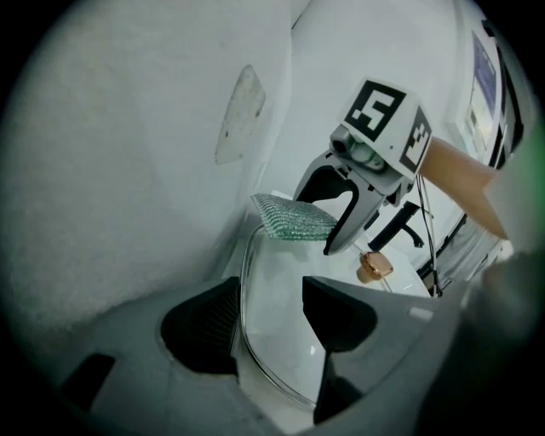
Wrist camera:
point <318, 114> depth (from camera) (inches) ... 10.1
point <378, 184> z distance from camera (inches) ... 4.3
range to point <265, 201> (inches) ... 6.0
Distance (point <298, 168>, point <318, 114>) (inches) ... 5.7
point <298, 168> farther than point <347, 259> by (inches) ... 3.4
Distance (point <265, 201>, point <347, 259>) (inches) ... 8.6
